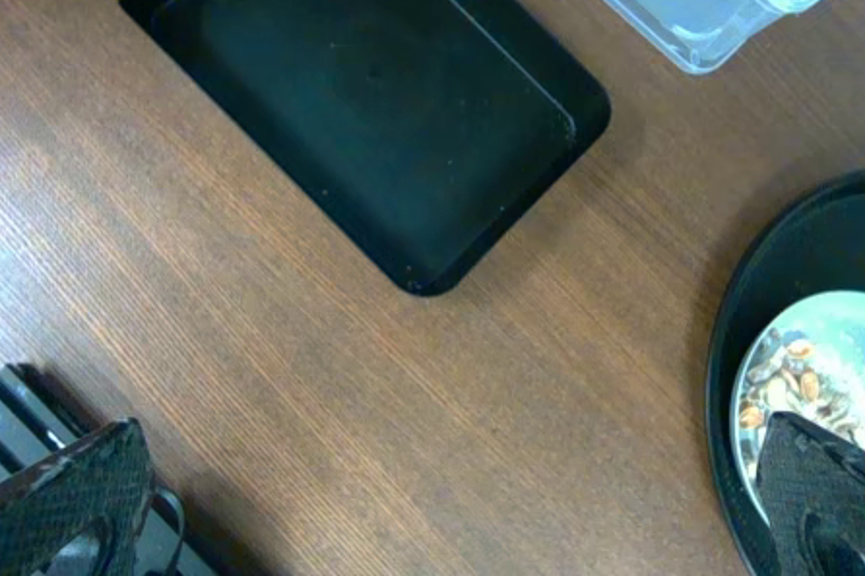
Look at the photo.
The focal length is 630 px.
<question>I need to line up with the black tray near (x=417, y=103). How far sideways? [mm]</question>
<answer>My estimate is 29 mm left.</answer>
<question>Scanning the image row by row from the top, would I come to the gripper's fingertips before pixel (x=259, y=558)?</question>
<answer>Yes.</answer>
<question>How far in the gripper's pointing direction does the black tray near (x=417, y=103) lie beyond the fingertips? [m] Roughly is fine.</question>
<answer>Roughly 0.34 m ahead of the tips.</answer>
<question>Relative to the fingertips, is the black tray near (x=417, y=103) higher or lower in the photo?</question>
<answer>The black tray near (x=417, y=103) is higher in the photo.</answer>
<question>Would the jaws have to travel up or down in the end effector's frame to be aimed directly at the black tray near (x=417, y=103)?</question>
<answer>It's down.</answer>
